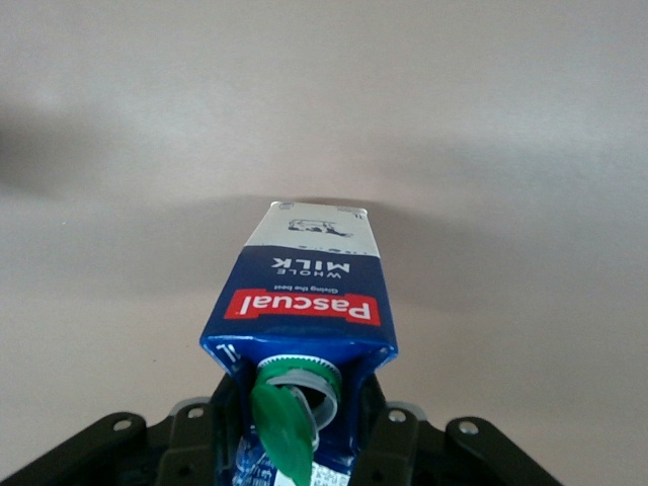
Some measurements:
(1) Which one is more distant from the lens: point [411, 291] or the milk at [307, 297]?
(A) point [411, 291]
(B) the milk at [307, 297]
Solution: A
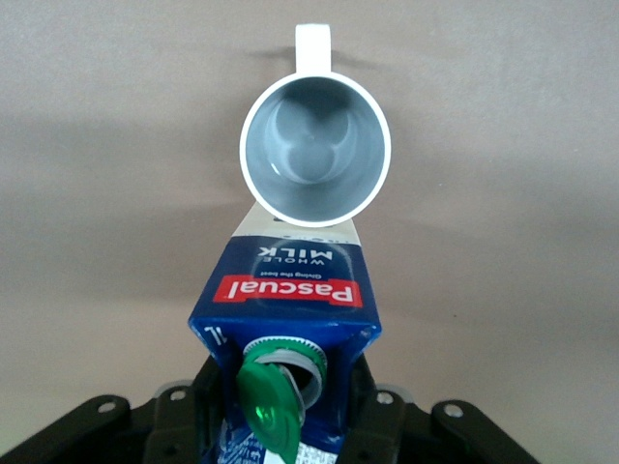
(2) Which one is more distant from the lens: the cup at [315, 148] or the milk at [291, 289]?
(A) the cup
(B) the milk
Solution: A
